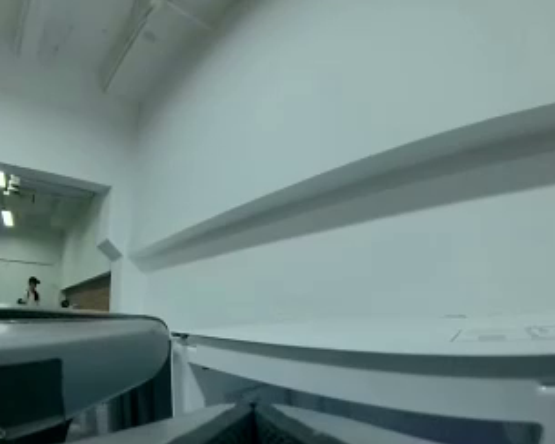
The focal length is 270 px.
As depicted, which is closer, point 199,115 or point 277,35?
point 277,35

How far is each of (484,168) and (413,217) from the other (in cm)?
25.6

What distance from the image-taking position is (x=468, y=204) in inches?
28.60

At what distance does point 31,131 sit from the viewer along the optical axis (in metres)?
1.749

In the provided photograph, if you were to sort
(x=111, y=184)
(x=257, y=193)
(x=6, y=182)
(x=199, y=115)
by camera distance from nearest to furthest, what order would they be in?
(x=257, y=193)
(x=199, y=115)
(x=111, y=184)
(x=6, y=182)

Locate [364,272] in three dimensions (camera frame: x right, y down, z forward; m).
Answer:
(0.295, 0.162, 0.896)

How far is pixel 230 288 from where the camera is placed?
1.328 meters

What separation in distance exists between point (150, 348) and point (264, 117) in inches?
47.11

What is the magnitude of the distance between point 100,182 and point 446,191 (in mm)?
2402

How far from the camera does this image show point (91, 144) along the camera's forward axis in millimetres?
2109

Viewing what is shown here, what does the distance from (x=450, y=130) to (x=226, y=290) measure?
1151mm

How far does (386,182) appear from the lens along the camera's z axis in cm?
91.6

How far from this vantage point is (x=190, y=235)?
5.185 feet

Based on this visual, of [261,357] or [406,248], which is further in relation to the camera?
[406,248]

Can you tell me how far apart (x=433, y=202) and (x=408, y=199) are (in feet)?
0.270

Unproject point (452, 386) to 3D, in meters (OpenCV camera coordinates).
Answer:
(0.078, 0.068, 0.096)

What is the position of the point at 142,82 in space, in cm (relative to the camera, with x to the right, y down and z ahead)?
(-119.0, -131.2, 228.5)

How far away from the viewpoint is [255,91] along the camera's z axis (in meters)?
1.275

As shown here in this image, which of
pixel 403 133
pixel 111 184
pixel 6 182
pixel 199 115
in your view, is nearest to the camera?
pixel 403 133

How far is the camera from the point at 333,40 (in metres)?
1.010

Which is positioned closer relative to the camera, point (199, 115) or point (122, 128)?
point (199, 115)

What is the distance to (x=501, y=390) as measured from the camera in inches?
3.25

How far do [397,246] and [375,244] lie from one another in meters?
0.075
